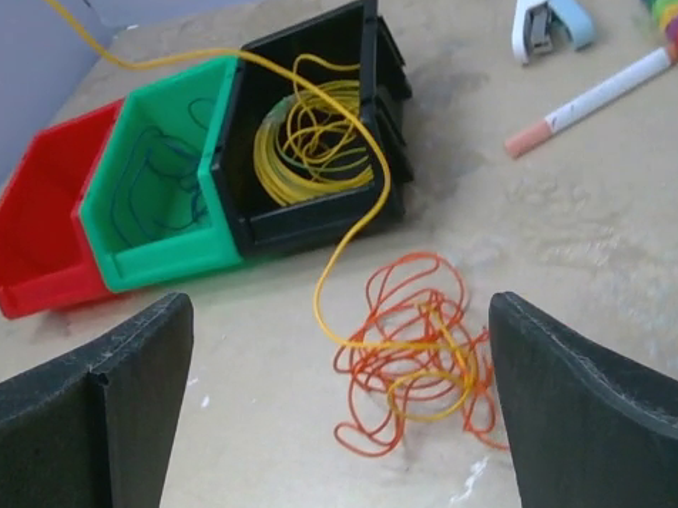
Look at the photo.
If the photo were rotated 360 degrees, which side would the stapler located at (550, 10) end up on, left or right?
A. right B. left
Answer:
A. right
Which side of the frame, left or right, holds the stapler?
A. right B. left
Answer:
A. right
